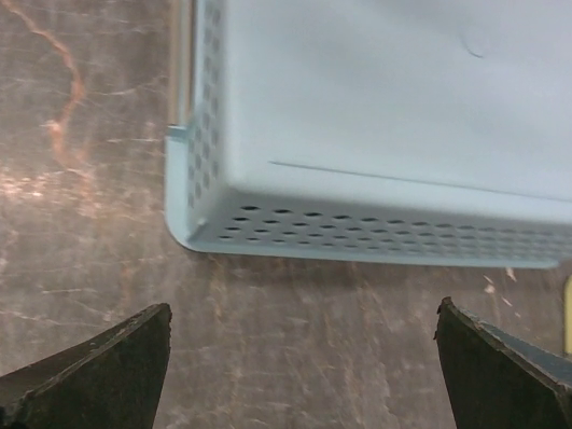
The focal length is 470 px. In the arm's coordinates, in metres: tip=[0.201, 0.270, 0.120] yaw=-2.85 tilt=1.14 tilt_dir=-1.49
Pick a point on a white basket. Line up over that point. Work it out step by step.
White basket: at (406, 132)
Where the gripper would land: (218, 331)
Offset right in the picture ≈ 0.063 m
Offset up in the picture ≈ 0.090 m
Picture right, in the arm's axes = (cos(yaw), sin(yaw)) = (cos(-2.85), sin(-2.85)) = (-0.958, -0.287)
Picture up, in the arm's axes = (-sin(yaw), cos(yaw)) = (0.287, -0.958)
Move = offset right * picture right + offset up * picture up = 0.063 * (-0.958, -0.287) + 0.090 * (0.287, -0.958) = (-0.035, -0.104) m
Target = tip + move = (0.201, 0.270) + (-0.035, -0.104) = (0.166, 0.166) m
Length of the move = sqrt((-0.035)^2 + (-0.104)^2) = 0.110 m
Lined up before the move (within 0.02 m)? 0.110 >= 0.02, so no
